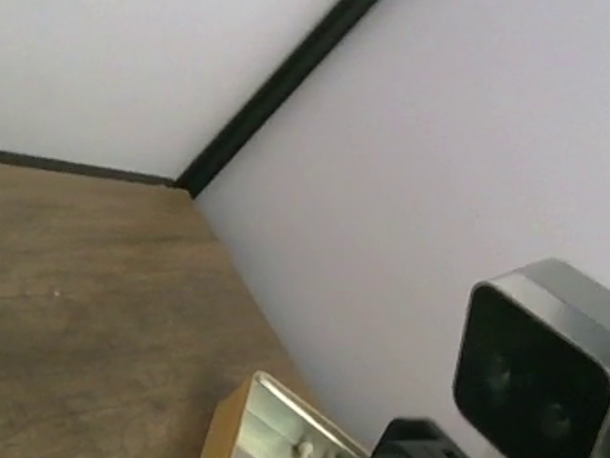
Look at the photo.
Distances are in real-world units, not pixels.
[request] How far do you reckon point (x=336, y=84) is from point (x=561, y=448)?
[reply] 800 mm.
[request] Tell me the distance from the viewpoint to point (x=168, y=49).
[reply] 782 mm.
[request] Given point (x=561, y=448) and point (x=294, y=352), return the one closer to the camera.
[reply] Point (x=561, y=448).
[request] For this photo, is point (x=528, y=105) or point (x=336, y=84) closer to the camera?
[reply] Point (x=528, y=105).
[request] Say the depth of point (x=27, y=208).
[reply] 686 mm.
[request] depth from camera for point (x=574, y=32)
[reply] 761 mm.
